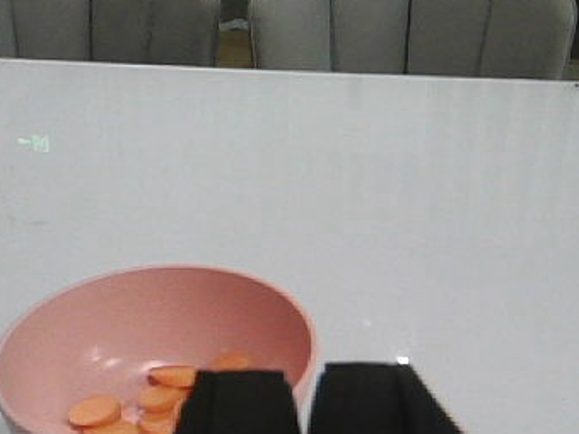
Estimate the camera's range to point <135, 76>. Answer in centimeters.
I'd say 90.3cm.
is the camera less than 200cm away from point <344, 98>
Yes.
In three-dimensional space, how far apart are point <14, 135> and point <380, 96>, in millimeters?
Just about 351mm.
